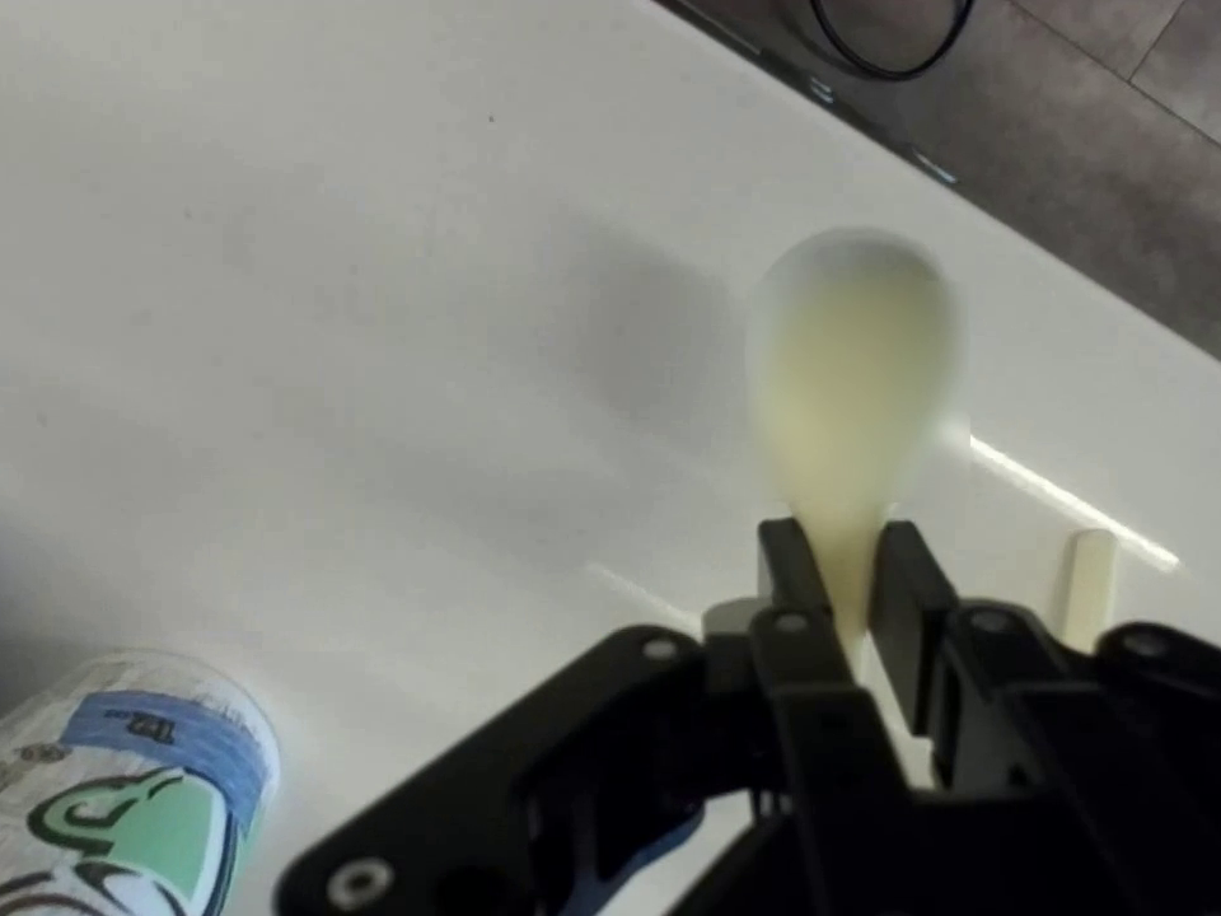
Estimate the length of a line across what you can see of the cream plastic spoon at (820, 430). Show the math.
Physical span ≈ 3.2 cm
Edge pixels: (754, 421), (919, 444)
Span in the image = √((919 − 754)² + (444 − 421)²) = 167 px
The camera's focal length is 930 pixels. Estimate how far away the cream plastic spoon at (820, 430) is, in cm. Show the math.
Distance from the camera = focal length × physical span / span in the image = 930 × 3.2 / 167 = 17.8 cm
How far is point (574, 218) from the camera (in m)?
0.192
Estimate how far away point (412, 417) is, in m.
0.209
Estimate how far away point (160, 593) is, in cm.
22.6
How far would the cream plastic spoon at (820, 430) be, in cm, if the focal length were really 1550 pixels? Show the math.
Distance from the camera = focal length × physical span / span in the image = 1550 × 3.2 / 167 = 29.7 cm
